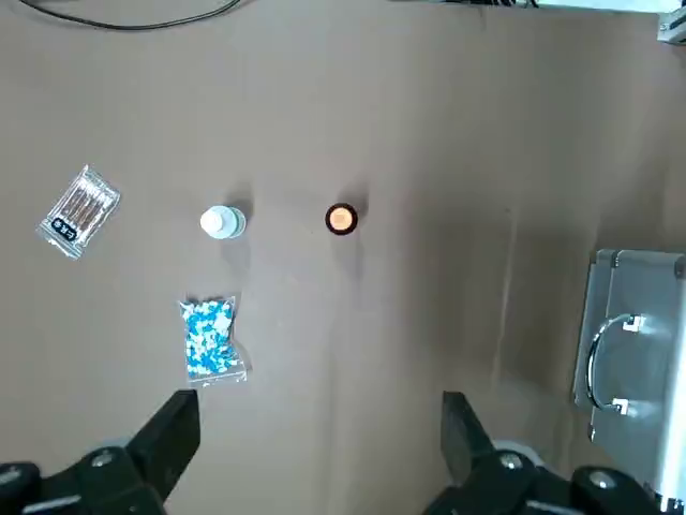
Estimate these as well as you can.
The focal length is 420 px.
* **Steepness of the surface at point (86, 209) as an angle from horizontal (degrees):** 0°
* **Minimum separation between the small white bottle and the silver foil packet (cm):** 17.9 centimetres
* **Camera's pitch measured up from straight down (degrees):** 4°
